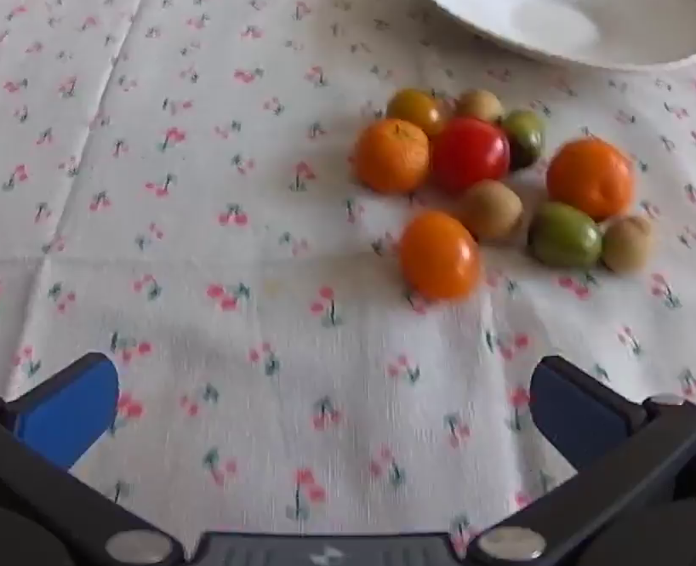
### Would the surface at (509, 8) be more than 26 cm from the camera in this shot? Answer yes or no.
Yes

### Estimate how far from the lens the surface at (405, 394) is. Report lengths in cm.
24.3 cm

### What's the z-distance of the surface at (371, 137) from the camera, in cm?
29.2 cm

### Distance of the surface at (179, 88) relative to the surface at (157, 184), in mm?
82 mm

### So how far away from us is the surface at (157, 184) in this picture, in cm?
30.8 cm

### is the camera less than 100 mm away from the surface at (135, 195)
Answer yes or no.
No

